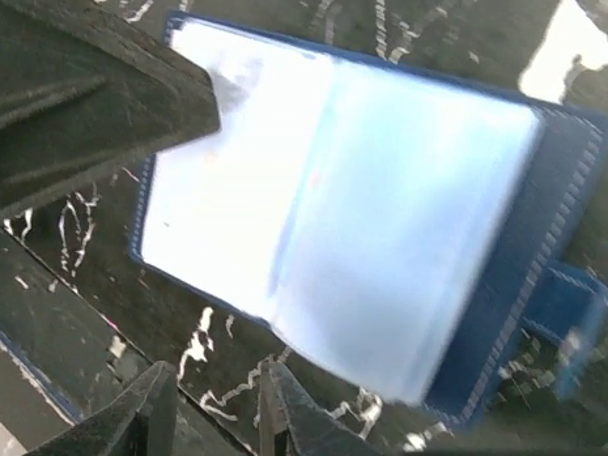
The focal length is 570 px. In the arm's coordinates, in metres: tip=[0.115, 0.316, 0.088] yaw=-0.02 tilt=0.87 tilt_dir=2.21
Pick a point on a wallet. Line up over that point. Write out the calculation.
Wallet: pixel (364, 218)
Going straight down, the gripper lands at: (320, 325)
Error right in the picture: about 0.014 m
Error up in the picture: about 0.037 m
Picture right, in the arm's axes = (cos(yaw), sin(yaw)) = (cos(-0.02), sin(-0.02)) = (1.000, -0.020)
Picture up, in the arm's axes = (-sin(yaw), cos(yaw)) = (0.020, 1.000)
Move = error right * picture right + error up * picture up = 0.014 * (1.000, -0.020) + 0.037 * (0.020, 1.000) = (0.015, 0.037) m
Goal = tip + move = (0.115, 0.316) + (0.015, 0.037) = (0.130, 0.353) m
Length of the move = sqrt(0.015^2 + 0.037^2) = 0.040 m
Lined up to begin with (within 0.02 m)? 0.040 >= 0.02, so no
